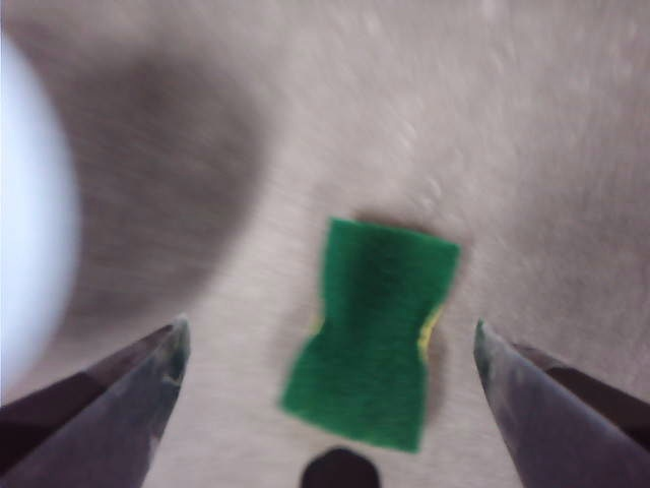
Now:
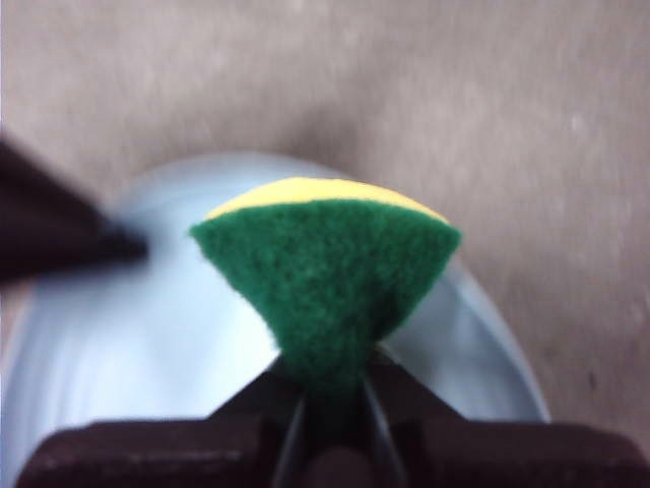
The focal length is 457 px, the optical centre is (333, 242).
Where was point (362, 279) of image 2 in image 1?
moved
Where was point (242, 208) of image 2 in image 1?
moved
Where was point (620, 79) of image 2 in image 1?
out of view
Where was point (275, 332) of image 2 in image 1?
moved
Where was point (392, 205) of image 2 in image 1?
moved
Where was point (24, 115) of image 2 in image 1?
out of view
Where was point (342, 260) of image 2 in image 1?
moved
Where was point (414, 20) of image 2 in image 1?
out of view
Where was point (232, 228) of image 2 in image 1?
moved
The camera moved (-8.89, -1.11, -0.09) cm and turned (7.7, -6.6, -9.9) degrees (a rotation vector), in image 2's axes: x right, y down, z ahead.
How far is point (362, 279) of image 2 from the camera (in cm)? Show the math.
In image 1: it moved, so can't triangulate
Depth by eye ≈ 9.3 cm
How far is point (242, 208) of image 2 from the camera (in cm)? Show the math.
In image 1: it moved, so can't triangulate
Depth by eye ≈ 9.3 cm
